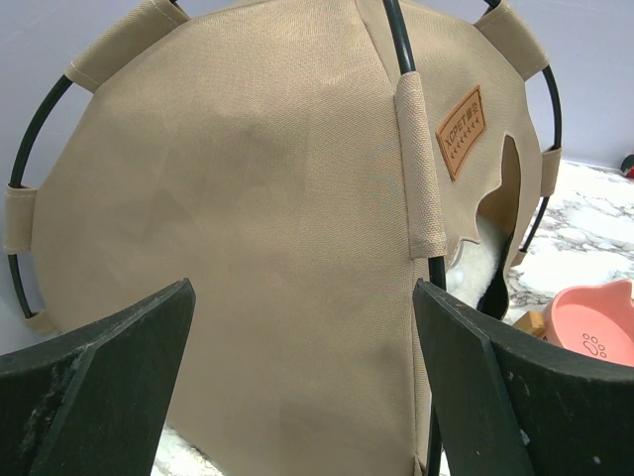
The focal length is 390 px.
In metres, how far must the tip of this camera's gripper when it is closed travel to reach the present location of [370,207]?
0.051

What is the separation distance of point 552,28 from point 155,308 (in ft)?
2.191

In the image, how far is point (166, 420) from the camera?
1.146 ft

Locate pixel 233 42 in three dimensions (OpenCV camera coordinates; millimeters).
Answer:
(-45, -104, 200)

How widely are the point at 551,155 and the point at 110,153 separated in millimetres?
365

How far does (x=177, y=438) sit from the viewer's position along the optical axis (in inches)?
13.92

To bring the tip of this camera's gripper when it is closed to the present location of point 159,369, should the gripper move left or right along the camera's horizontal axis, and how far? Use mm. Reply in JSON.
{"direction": "left", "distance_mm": 43}

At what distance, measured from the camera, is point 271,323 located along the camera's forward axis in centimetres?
21.8

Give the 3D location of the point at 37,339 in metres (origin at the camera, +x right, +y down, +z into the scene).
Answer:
(-0.288, 0.099, 0.391)

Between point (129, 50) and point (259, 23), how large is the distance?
76 millimetres

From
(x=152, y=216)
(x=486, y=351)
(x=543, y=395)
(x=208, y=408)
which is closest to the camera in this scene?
(x=543, y=395)

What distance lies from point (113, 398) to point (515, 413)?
0.089 m

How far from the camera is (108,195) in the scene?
0.249 metres

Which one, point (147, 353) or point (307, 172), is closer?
point (147, 353)

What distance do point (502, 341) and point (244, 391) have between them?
20.2 cm

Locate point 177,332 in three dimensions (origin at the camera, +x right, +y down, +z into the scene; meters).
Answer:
(-0.049, 0.031, 0.133)

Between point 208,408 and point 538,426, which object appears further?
point 208,408

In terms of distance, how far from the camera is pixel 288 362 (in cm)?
21.9

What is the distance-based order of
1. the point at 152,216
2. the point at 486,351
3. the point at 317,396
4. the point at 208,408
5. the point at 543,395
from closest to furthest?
1. the point at 543,395
2. the point at 486,351
3. the point at 317,396
4. the point at 152,216
5. the point at 208,408

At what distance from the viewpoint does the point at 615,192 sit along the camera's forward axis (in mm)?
665

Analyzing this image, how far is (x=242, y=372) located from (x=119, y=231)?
12.5 centimetres

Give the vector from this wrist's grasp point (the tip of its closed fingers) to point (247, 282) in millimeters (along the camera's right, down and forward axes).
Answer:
(-35, 3, 70)

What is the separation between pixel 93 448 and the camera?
8.5 centimetres

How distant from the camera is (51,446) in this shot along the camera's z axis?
0.072m

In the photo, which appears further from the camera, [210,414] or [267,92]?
[210,414]

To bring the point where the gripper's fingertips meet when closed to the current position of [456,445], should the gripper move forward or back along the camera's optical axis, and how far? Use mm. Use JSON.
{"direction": "back", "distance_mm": 44}

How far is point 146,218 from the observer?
0.244 metres
